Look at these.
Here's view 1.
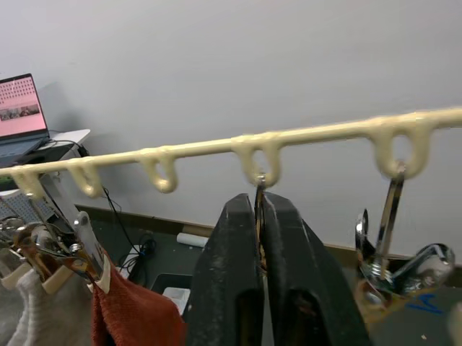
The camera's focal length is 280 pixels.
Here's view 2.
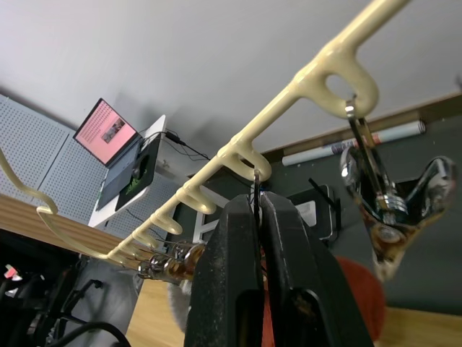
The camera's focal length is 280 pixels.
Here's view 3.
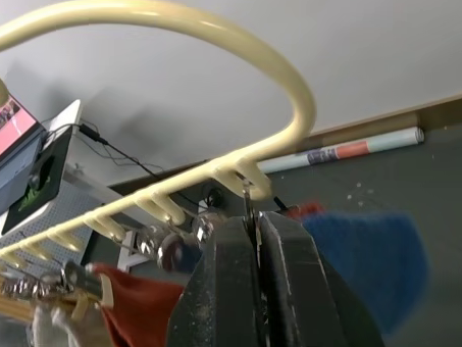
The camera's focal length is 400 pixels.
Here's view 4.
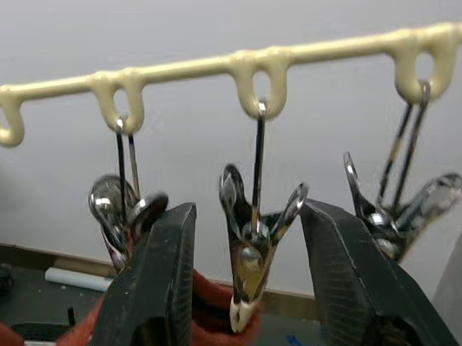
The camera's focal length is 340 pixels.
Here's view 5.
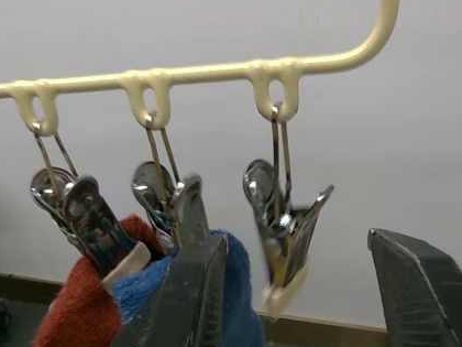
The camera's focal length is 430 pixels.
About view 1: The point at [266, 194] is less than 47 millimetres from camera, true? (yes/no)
no
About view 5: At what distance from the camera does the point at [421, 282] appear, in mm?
73
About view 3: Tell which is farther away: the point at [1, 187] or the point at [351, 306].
point at [1, 187]
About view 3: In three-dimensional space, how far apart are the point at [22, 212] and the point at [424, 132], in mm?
1109
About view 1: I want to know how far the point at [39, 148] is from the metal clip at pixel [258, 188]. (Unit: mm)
1078
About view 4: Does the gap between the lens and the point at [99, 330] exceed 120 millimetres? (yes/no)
no
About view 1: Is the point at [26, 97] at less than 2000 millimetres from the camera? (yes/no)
yes
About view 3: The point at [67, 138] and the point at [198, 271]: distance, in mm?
1041
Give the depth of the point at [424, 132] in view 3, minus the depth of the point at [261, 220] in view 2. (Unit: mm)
1049
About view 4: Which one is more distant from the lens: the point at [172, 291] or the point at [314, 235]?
point at [314, 235]
